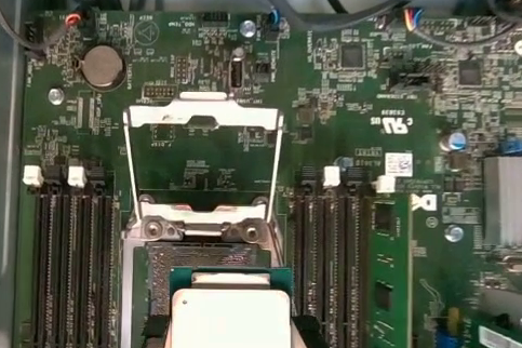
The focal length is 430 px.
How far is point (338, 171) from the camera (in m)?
0.19
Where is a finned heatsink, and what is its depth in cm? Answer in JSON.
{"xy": [517, 199], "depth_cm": 19.4}
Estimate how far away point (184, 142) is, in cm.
20.9
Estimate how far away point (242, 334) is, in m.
0.15
